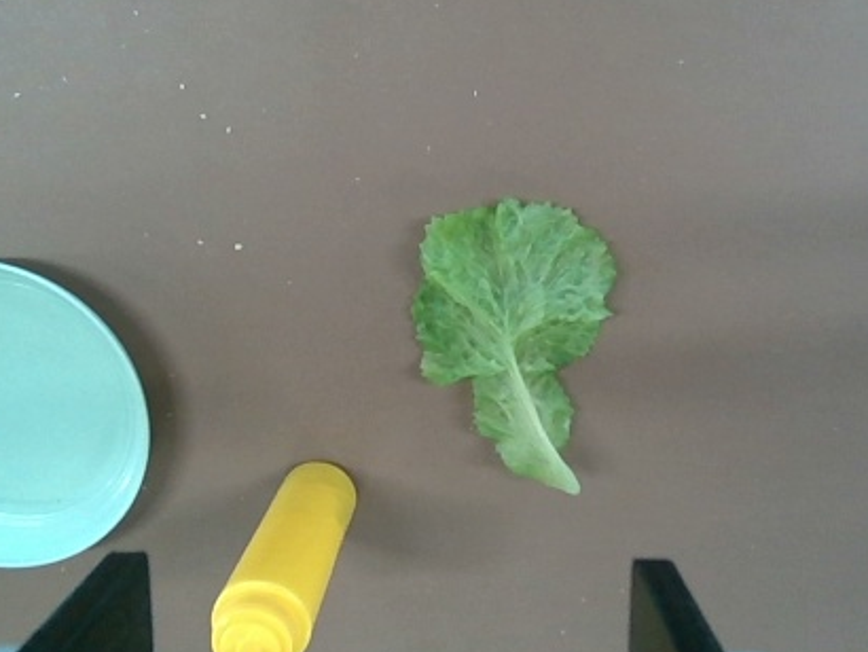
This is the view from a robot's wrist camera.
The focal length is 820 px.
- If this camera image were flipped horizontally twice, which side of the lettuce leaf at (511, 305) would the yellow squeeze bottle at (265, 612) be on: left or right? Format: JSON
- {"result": "left"}
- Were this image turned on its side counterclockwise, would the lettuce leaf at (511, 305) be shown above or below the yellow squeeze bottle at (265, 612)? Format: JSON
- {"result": "above"}
